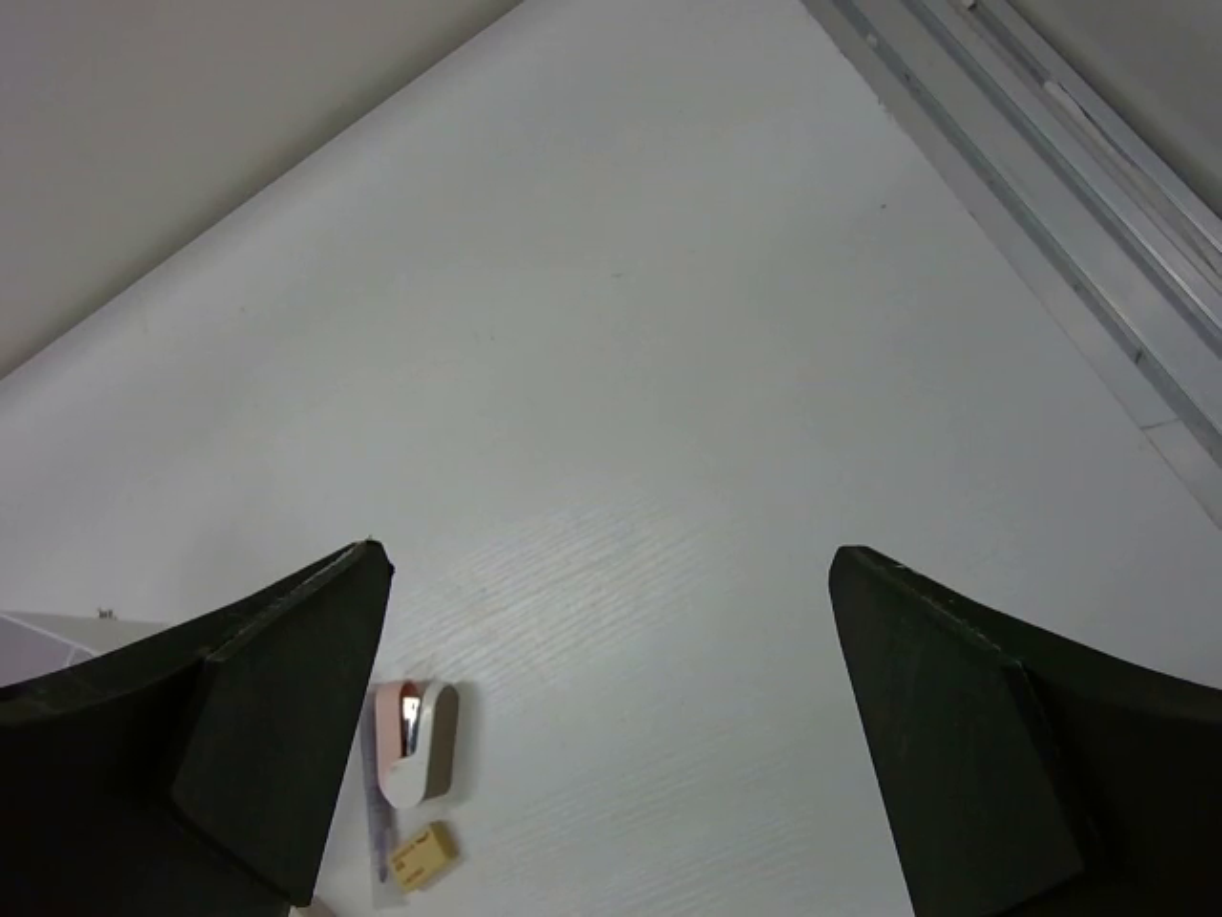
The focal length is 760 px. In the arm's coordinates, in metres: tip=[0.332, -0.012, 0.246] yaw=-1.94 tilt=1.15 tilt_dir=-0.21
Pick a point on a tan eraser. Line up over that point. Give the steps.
Tan eraser: pixel (422, 854)
Spot straight below the gripper: (780, 621)
Error right in the picture ~ -0.191 m
Error up in the picture ~ -0.119 m
Picture right, in the arm's axes = (cos(yaw), sin(yaw)) = (cos(-1.94), sin(-1.94)) = (-0.361, -0.933)
Picture up, in the arm's axes = (-sin(yaw), cos(yaw)) = (0.933, -0.361)
Move = error right * picture right + error up * picture up = -0.191 * (-0.361, -0.933) + (-0.119) * (0.933, -0.361) = (-0.042, 0.221) m
New position = tip + move = (0.332, -0.012) + (-0.042, 0.221) = (0.290, 0.209) m
Length of the move = sqrt((-0.042)**2 + 0.221**2) = 0.225 m
Lined up before the move (within 0.02 m)? 0.225 >= 0.02, so no
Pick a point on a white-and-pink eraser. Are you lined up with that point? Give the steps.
White-and-pink eraser: pixel (413, 742)
Spot straight below the gripper: (780, 621)
Error right in the picture ~ -0.192 m
Error up in the picture ~ -0.061 m
Picture right, in the arm's axes = (cos(yaw), sin(yaw)) = (cos(-1.94), sin(-1.94)) = (-0.361, -0.933)
Picture up, in the arm's axes = (-sin(yaw), cos(yaw)) = (0.933, -0.361)
Move = error right * picture right + error up * picture up = -0.192 * (-0.361, -0.933) + (-0.061) * (0.933, -0.361) = (0.012, 0.201) m
New position = tip + move = (0.332, -0.012) + (0.012, 0.201) = (0.344, 0.189) m
Length of the move = sqrt(0.012**2 + 0.201**2) = 0.201 m
Lined up (within 0.02 m)? 0.201 >= 0.02, so no
